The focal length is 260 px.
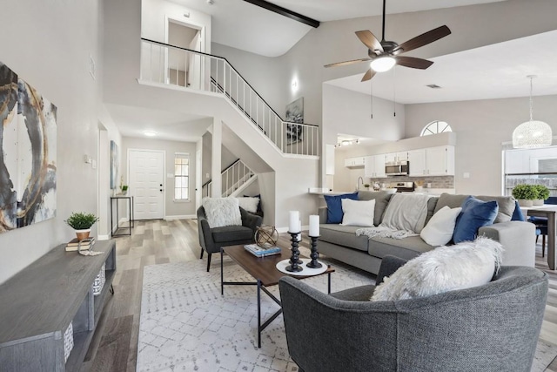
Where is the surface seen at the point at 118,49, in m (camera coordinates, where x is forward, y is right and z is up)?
(4.27, -2.65, 2.27)

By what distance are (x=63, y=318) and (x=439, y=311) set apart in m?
1.47

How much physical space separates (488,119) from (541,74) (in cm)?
161

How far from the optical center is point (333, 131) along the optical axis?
20.4 feet

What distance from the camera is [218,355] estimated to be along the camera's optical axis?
169 cm

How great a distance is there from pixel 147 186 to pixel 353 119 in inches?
240

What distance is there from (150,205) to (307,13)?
6.52 metres

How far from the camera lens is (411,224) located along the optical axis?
315 cm

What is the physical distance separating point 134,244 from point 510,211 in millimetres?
5390

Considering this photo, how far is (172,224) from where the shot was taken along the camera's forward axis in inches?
269

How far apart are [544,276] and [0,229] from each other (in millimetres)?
2463

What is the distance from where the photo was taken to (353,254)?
3141mm

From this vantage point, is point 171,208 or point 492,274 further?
point 171,208

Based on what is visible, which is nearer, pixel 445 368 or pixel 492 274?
pixel 445 368

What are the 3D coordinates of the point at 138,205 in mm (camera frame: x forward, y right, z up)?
(7445, -4046, -555)

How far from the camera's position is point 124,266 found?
3.43m

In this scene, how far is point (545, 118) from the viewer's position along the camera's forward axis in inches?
207

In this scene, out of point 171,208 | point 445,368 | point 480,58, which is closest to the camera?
point 445,368

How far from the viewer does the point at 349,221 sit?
3.59 m

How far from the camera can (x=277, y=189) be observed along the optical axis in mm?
5852

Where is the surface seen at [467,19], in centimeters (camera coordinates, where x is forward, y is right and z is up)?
(393, 290, 254)

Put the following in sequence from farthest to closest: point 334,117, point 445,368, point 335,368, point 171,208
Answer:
point 171,208
point 334,117
point 335,368
point 445,368

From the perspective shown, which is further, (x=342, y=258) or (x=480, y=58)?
(x=480, y=58)
